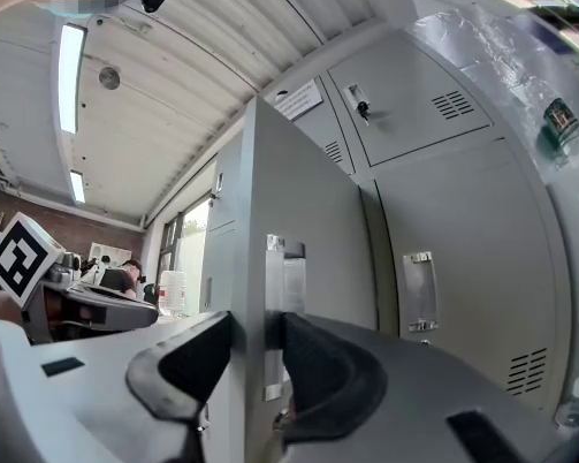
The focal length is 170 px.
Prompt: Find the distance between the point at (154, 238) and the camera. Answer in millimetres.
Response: 3058 mm

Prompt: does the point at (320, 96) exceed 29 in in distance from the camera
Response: no

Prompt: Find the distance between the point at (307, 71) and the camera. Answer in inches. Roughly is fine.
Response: 42 in

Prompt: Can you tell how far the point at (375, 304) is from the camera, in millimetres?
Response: 259 mm

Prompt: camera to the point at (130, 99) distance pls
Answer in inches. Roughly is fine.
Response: 41 in

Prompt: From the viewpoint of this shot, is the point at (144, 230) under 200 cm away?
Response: no

